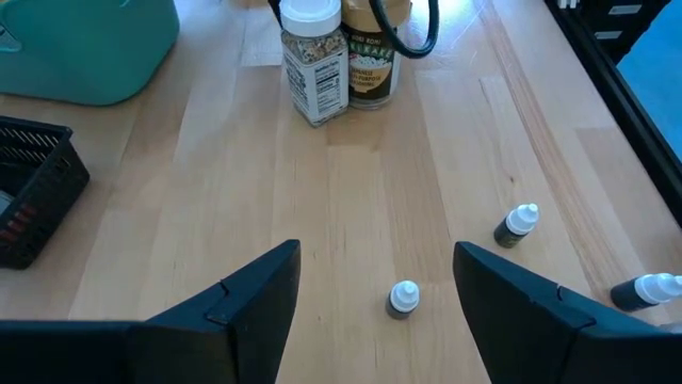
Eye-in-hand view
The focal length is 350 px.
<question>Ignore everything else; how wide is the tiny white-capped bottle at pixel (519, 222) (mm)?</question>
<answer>about 19 mm</answer>
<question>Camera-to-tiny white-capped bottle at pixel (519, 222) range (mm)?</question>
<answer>about 239 mm</answer>
